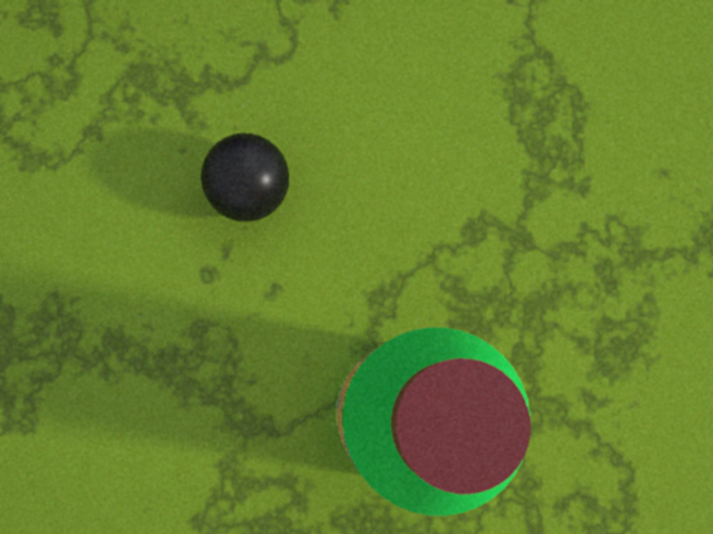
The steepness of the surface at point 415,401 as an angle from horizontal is 0°.
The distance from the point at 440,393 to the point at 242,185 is 13 cm.
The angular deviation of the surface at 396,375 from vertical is 26°.
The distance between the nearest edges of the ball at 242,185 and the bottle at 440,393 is 6 cm.
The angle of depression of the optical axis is 81°.
